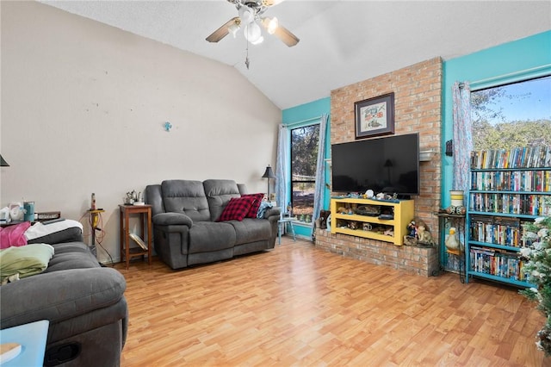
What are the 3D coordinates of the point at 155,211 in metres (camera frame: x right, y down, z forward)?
(-1.63, 0.38, 3.63)

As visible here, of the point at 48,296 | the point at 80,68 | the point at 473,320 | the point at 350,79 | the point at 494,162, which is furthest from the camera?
the point at 350,79

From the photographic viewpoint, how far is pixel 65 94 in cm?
318

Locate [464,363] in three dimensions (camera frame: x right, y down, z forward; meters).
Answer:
(1.11, 1.05, 1.57)

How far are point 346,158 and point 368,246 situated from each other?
1.31 metres

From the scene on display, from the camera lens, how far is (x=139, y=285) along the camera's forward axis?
108 inches

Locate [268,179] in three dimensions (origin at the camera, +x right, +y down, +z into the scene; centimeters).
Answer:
(-14, -8, 526)

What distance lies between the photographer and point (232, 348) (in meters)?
1.71

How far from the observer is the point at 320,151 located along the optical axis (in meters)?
4.63

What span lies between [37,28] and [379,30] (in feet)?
12.8

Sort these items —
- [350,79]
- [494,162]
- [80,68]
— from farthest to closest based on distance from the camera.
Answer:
[350,79] > [80,68] > [494,162]

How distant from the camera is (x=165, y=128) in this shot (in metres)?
3.95

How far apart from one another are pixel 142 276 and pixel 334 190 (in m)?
2.85

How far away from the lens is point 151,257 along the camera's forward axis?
11.3ft

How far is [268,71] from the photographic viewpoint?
14.9 feet

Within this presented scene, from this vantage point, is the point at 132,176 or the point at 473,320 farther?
the point at 132,176

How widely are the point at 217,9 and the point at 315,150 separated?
2743mm

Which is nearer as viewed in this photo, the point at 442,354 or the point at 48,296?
the point at 48,296

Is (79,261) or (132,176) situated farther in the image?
(132,176)

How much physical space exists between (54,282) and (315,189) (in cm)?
391

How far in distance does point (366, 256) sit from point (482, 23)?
2.87m

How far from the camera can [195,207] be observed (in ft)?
12.9

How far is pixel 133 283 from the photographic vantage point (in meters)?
2.81
